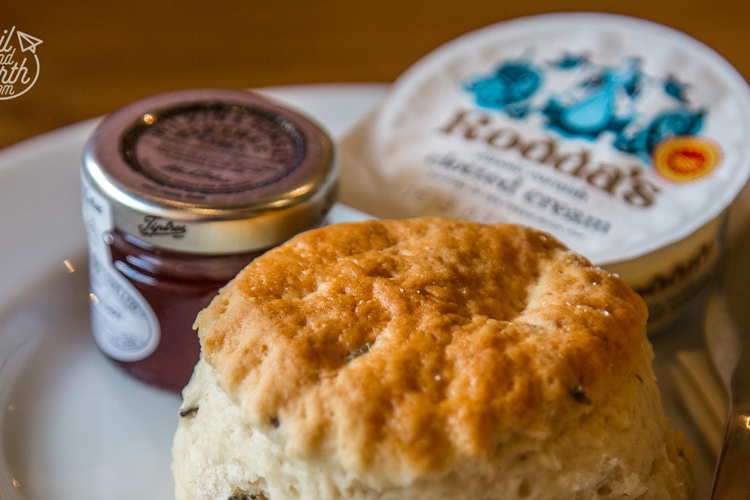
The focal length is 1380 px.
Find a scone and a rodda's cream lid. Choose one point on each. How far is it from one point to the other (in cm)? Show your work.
Scone: pixel (431, 439), depth ≈ 17.6 cm
Rodda's cream lid: pixel (570, 142), depth ≈ 26.2 cm
Gap in the image plane ≈ 5.7 cm
Depth gap = 26.2 − 17.6 = 8.6 cm
Distance = √(gap in the image plane² + depth gap²) = √(5.7² + 8.6²) = 10.3 cm
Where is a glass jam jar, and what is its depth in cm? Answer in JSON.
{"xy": [190, 214], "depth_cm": 22.2}
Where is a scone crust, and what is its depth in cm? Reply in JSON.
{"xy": [418, 340], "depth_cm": 18.6}
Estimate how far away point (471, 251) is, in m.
0.205
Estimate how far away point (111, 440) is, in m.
0.228
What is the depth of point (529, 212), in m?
0.248
